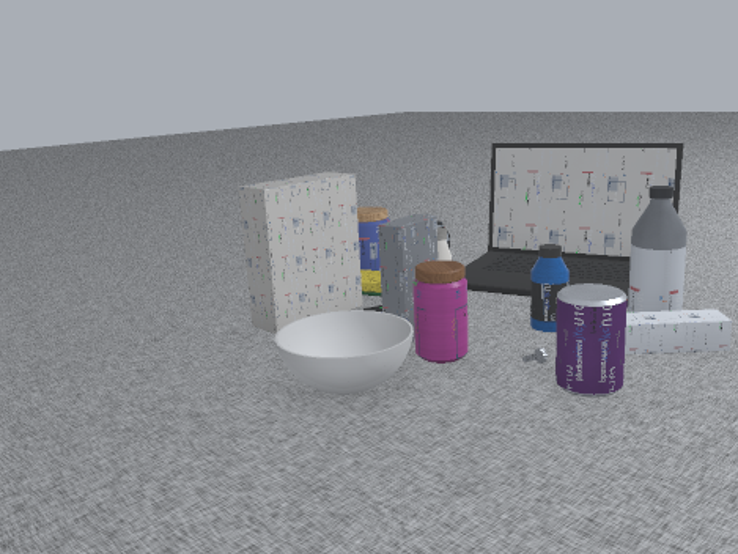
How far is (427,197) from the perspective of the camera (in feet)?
6.947

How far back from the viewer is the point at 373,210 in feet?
4.182

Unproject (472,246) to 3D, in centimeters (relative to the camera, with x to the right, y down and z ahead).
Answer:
(21.7, -6.4, 149.4)

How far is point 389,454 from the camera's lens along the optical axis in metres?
0.690

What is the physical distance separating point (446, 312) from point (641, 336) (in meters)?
0.244

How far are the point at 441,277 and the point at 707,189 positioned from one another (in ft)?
4.752

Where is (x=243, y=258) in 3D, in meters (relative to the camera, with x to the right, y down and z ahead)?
(-0.258, -0.037, 1.494)

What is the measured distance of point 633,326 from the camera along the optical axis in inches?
34.67

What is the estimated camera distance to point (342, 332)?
0.917m

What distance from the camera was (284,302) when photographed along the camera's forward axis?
3.385ft

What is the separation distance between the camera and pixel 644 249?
94.0 centimetres

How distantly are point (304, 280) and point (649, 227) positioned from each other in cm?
47.9

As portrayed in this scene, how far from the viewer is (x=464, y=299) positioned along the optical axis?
2.910ft

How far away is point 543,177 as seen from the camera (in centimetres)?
132.3

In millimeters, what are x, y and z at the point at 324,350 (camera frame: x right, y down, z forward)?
(-54, 91, 905)

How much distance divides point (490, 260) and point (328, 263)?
379 millimetres
